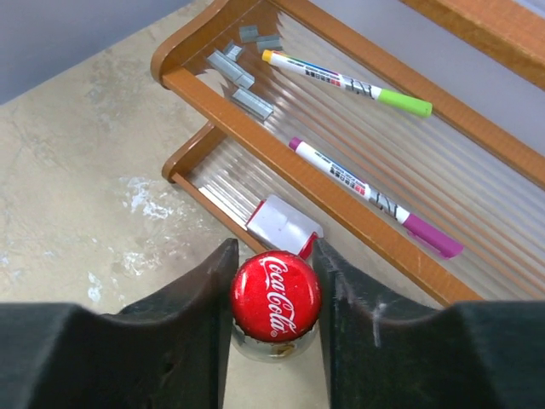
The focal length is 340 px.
(1) Can you estimate how far the wooden slatted rack near (x=281, y=166) is from the dark cola bottle near (x=276, y=298)? Answer in centimeters.
Solution: About 16 centimeters apart.
(2) Can you estimate how far the spot at (x=28, y=175) is from the spot at (x=411, y=79)? Answer in centimeters.
Solution: About 44 centimeters apart.
(3) Can you estimate how far the spot at (x=12, y=147) is from the spot at (x=495, y=150)? Answer in centimeters.
Solution: About 53 centimeters apart.
(4) Can you estimate how far the spot at (x=278, y=304) is from the spot at (x=348, y=274)? Answer in centimeters.
Solution: About 2 centimeters apart.
(5) Camera distance of the dark cola bottle near (x=276, y=298)? Answer in centimeters.
Solution: The camera is 10 centimeters from the dark cola bottle near (x=276, y=298).
(6) What's the camera depth reading for the wooden slatted rack near (x=281, y=166)? Answer in centimeters.
Solution: Close to 25 centimeters.
(7) Depth reading at the spot at (x=479, y=285)? Answer in centimeters.
Solution: I'd estimate 23 centimeters.
